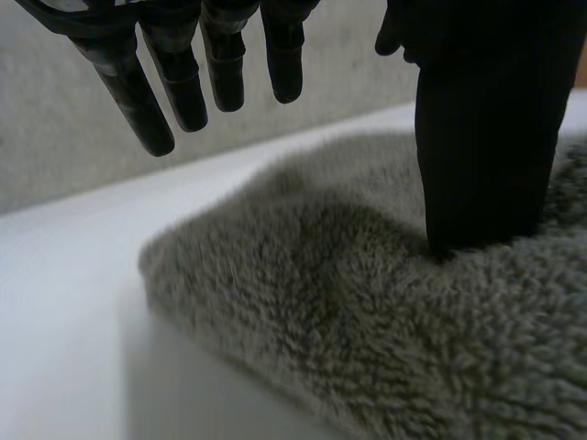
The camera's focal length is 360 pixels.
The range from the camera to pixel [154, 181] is 23 in.
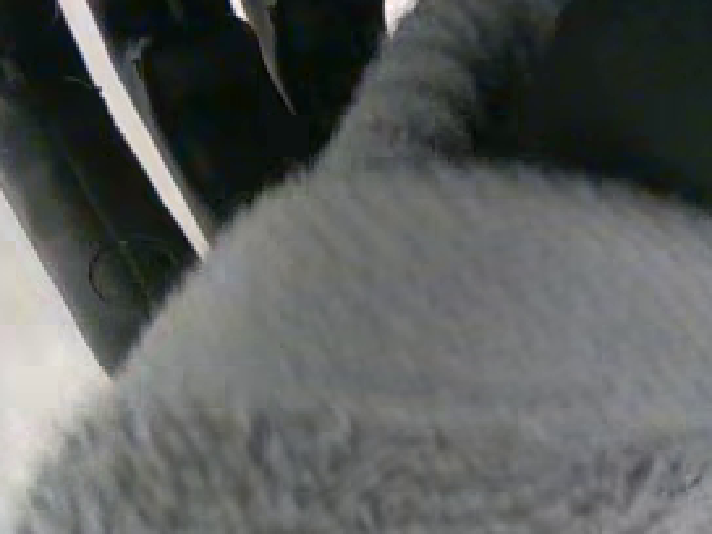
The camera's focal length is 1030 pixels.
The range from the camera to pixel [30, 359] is 23 in.
